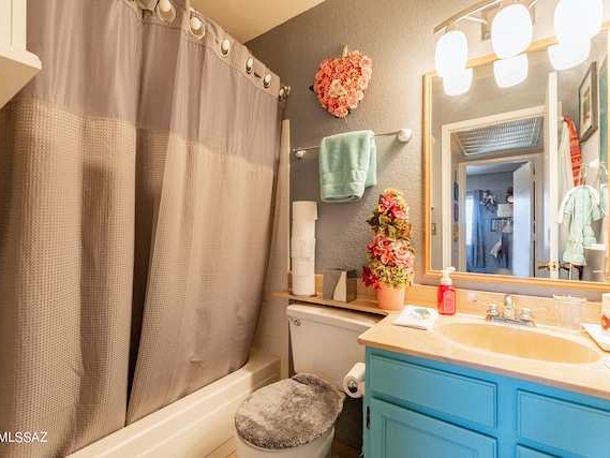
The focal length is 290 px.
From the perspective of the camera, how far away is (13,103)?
77cm

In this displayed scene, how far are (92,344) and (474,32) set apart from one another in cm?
188

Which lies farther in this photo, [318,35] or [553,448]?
[318,35]

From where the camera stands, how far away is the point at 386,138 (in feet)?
4.57

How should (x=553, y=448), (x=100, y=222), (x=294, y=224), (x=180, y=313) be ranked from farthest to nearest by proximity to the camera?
(x=294, y=224) → (x=180, y=313) → (x=100, y=222) → (x=553, y=448)

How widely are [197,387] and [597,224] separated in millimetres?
1703

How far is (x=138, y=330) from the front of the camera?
3.76 ft

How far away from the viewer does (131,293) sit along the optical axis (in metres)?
1.02

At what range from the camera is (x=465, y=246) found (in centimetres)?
122

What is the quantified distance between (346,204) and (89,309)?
1161 millimetres

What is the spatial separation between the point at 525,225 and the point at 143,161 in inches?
59.1

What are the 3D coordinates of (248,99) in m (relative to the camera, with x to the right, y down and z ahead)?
(-0.30, -0.68, 1.50)

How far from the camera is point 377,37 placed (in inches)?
56.0

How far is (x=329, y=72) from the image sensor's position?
1487 millimetres

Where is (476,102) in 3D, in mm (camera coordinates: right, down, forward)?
(707, -524, 1212)

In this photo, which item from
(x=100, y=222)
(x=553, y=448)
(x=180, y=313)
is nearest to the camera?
(x=553, y=448)

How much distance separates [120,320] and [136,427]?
425 mm

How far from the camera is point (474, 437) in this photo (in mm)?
752

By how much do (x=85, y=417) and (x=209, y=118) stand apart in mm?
1223

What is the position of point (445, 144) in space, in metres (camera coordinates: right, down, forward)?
(0.61, -0.37, 1.27)

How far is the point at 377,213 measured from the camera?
4.13 ft

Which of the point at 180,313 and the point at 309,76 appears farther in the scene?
the point at 309,76

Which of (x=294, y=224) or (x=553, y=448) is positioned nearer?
(x=553, y=448)
